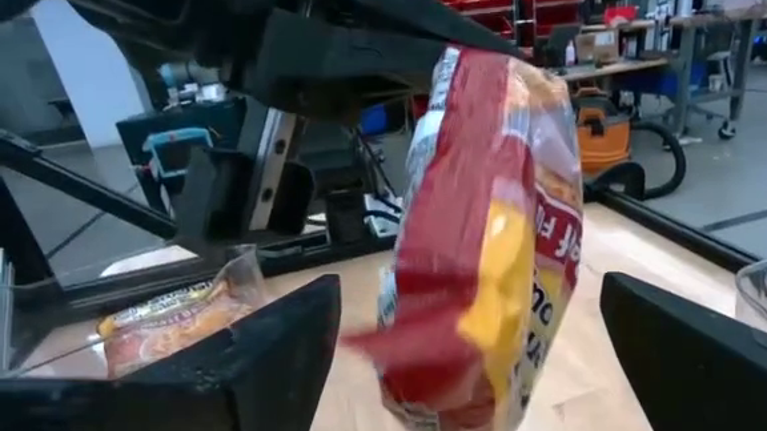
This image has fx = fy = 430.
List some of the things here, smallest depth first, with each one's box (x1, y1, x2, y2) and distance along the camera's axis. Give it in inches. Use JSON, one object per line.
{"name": "orange snack bag", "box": [97, 249, 266, 378], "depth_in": 13.7}
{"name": "clear plastic bin", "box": [0, 246, 269, 379], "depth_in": 17.4}
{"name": "orange vacuum cleaner", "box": [573, 86, 631, 176], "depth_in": 105.9}
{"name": "wooden workbench", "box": [558, 59, 668, 82], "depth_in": 117.2}
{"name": "cardboard box", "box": [574, 31, 619, 64], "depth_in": 127.6}

